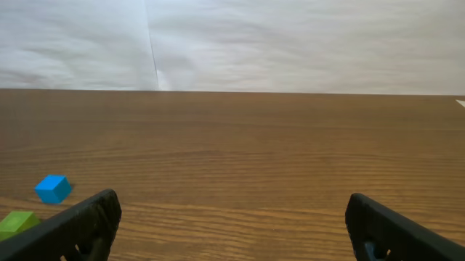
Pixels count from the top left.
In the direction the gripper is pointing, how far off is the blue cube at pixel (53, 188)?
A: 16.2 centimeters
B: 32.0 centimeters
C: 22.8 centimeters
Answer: A: 16.2 centimeters
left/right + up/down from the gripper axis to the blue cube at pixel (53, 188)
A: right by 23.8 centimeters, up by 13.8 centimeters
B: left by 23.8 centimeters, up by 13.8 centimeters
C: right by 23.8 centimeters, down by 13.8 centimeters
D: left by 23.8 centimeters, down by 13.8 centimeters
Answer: D: left by 23.8 centimeters, down by 13.8 centimeters
